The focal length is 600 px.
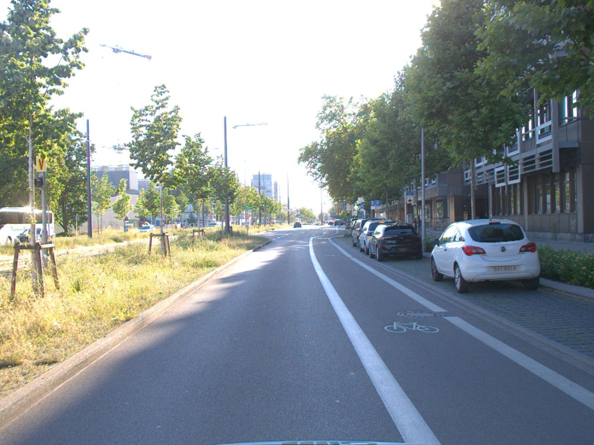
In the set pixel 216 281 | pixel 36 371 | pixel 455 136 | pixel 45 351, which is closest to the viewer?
pixel 36 371

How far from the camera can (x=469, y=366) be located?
648 centimetres

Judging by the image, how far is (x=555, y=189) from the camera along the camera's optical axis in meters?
31.2

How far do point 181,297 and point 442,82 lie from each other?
1289 cm

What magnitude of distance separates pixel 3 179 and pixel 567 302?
67.7 metres

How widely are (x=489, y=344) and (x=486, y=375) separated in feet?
5.66

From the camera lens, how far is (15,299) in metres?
10.8

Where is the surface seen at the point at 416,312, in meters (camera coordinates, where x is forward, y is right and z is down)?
(10.55, 2.10, 1.51)

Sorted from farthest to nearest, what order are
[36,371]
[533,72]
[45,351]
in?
[533,72]
[45,351]
[36,371]

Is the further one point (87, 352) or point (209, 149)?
point (209, 149)

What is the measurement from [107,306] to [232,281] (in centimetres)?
657

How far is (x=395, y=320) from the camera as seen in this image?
31.6ft

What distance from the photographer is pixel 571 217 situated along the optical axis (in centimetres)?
2873

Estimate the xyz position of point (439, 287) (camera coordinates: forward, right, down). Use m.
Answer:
(13.94, 3.31, 1.45)

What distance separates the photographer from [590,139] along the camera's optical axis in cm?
2717

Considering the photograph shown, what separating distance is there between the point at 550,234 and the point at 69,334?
28786 mm

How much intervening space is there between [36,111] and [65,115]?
499 mm

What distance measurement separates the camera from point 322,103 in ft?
251

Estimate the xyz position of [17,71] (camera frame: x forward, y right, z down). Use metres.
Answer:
(10.49, -4.89, -2.52)

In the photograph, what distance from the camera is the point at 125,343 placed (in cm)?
776

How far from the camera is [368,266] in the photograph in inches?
848

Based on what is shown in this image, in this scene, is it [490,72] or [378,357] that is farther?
[490,72]

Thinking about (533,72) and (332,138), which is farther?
(332,138)
